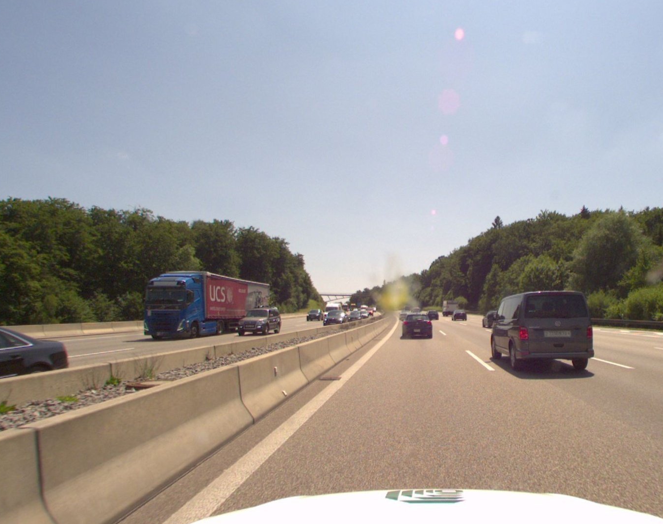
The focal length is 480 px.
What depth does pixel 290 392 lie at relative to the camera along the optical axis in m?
8.63

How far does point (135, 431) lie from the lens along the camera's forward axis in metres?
4.32

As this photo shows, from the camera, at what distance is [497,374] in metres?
10.5

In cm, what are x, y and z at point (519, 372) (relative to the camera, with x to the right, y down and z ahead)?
(465, 265, 1084)

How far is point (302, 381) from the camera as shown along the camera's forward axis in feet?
31.5

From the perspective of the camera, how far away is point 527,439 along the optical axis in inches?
199

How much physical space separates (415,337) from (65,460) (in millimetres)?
25176

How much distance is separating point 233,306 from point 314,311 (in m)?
38.1

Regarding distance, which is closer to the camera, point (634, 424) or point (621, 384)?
point (634, 424)

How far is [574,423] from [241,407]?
446 cm

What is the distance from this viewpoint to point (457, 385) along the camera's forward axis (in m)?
9.14

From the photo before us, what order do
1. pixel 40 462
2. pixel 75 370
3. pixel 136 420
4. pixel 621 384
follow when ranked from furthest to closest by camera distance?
pixel 621 384, pixel 75 370, pixel 136 420, pixel 40 462

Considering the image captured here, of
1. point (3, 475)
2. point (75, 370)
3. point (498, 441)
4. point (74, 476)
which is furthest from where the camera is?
point (75, 370)

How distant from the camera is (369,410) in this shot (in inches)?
285

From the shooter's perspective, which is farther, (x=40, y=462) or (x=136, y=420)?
(x=136, y=420)

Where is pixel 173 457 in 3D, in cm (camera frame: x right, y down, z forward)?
(-143, 182, 464)

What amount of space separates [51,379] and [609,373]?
10.5m

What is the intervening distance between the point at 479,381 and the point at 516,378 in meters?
1.04

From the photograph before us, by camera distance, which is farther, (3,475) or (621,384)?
(621,384)

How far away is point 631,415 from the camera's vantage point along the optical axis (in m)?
5.94

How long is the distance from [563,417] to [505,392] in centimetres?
211

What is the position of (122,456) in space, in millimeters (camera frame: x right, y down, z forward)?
(-1636, 1565, 4091)

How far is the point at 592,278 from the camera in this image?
6238 centimetres
